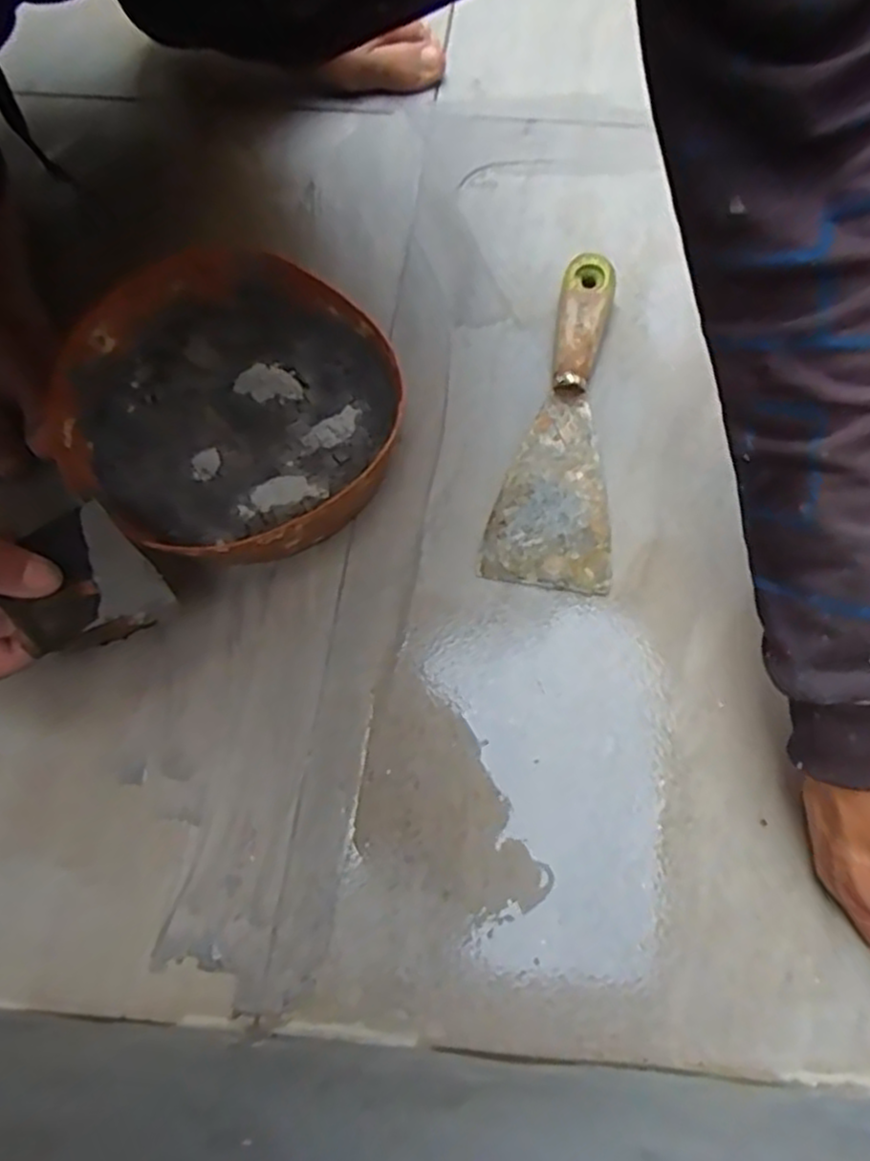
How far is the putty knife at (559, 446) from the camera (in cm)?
42.0
